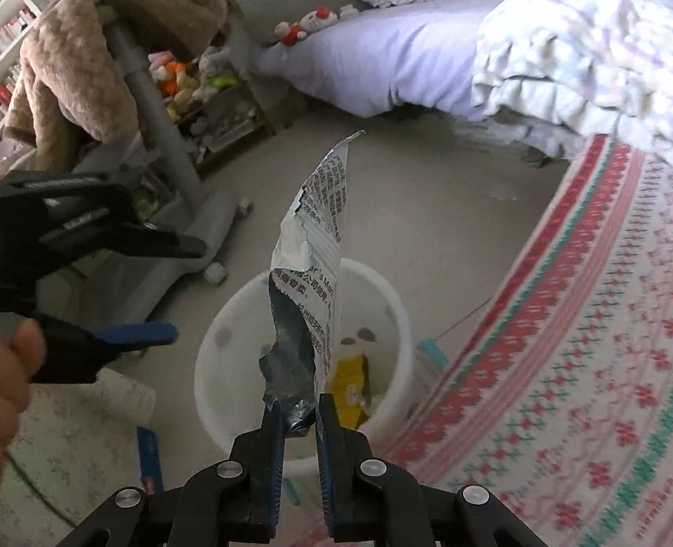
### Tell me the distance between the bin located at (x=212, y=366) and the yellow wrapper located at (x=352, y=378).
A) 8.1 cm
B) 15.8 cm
B

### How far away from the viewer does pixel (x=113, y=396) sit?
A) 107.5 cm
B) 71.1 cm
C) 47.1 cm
C

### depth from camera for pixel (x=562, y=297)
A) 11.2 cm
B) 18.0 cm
B

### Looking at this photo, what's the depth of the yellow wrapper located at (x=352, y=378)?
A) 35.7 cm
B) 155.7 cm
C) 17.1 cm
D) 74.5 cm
A

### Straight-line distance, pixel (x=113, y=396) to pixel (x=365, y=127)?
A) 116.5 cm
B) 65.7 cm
A

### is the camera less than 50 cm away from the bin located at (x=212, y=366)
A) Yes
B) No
A

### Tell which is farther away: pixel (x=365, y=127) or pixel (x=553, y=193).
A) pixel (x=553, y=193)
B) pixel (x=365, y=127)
B

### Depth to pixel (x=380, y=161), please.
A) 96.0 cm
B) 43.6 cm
A

